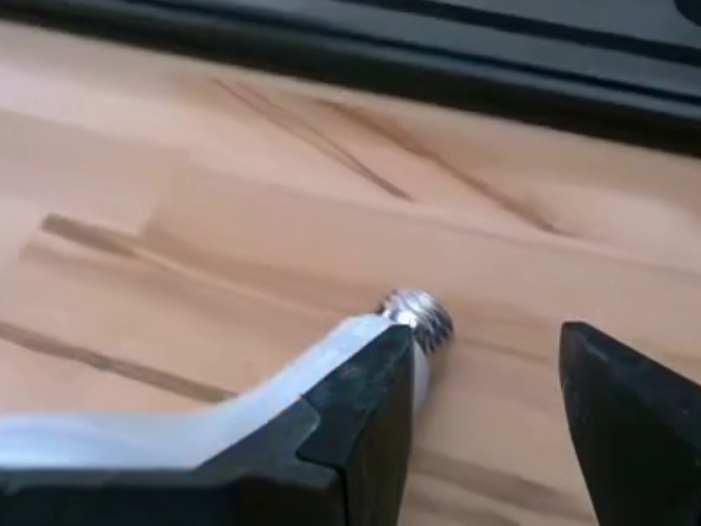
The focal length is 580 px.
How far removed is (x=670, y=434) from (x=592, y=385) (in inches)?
0.95

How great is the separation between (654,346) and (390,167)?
0.420 feet

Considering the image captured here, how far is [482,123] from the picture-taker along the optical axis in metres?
0.258

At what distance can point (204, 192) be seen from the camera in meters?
0.249

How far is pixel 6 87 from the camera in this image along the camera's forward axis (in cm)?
29.7

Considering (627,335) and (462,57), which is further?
(462,57)

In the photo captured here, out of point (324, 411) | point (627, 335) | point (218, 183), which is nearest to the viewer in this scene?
point (324, 411)

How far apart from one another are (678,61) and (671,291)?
119mm

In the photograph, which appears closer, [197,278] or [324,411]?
[324,411]

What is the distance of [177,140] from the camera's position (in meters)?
0.267

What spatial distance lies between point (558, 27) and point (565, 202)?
9.5 cm

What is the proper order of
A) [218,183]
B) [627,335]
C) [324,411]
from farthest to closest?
[218,183]
[627,335]
[324,411]

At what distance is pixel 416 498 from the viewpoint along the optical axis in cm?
17.1

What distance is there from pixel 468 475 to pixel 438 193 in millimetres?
114

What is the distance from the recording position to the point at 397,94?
0.270 metres

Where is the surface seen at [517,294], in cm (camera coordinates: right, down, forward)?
(6.2, 1.2, 20.8)

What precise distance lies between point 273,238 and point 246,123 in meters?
0.068

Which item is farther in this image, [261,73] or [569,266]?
[261,73]

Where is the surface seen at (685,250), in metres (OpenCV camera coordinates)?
(0.132, -0.005, 0.209)

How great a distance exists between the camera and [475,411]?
0.184m

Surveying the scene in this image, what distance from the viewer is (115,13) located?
0.298 m

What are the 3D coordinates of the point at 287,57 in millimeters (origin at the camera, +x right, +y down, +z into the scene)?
(-29, -98, 280)

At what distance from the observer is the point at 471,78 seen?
0.254 meters
